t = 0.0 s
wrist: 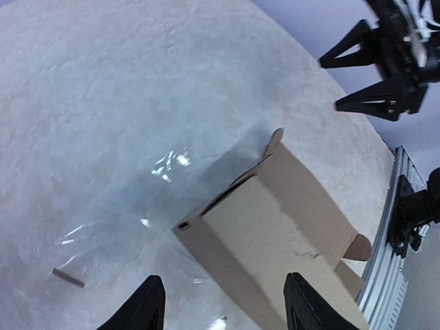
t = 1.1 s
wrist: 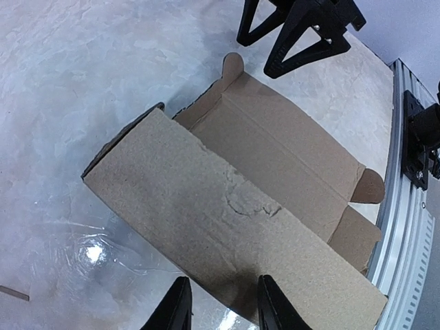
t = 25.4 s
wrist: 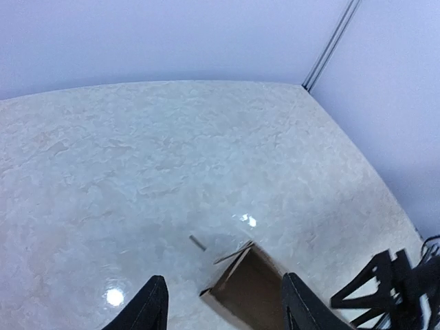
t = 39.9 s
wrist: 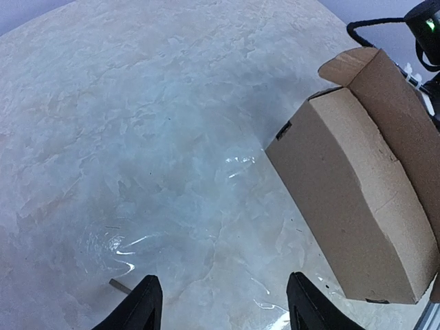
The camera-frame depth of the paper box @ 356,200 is fifteen centimetres.
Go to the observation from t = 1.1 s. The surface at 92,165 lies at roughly nine centimetres from the camera.
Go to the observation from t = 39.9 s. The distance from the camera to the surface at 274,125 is twenty-six centimetres.
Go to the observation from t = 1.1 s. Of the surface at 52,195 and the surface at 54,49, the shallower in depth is the surface at 52,195.
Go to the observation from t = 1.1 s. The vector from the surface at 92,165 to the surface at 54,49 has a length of twenty-one centimetres.
